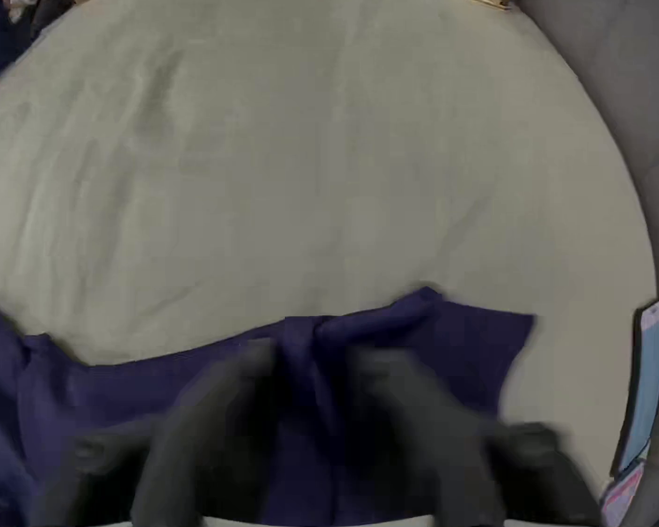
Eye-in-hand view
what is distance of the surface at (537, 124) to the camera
The depth is 0.149 metres.
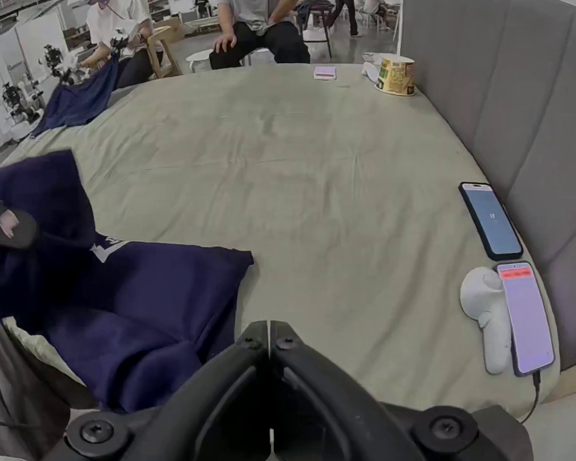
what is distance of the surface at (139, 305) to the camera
The depth is 0.267 metres.
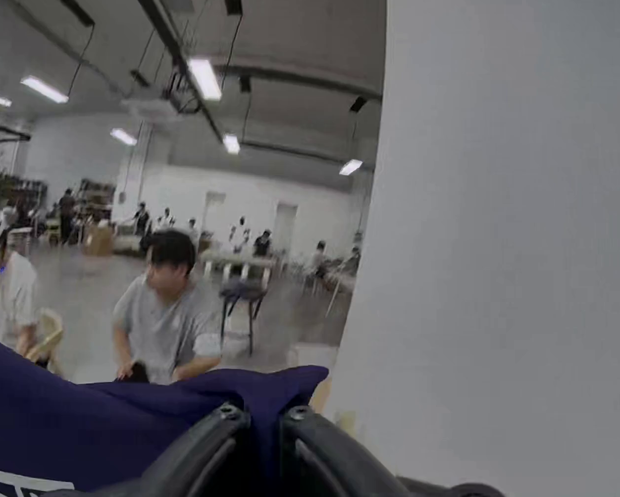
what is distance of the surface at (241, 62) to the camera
The depth is 4.050 metres.
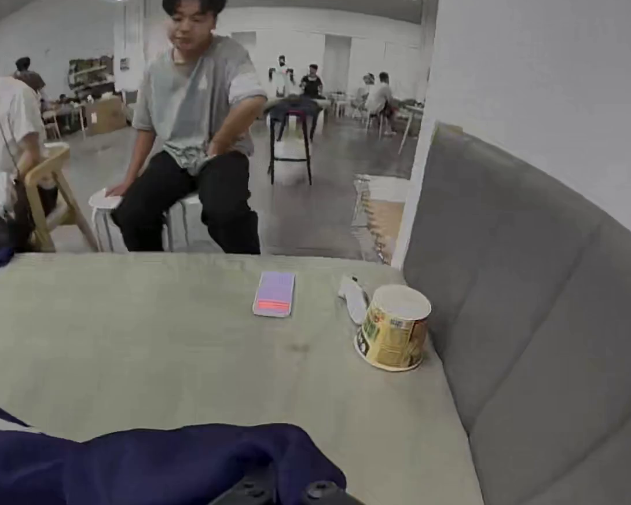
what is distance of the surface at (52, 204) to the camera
The depth is 1.069 metres.
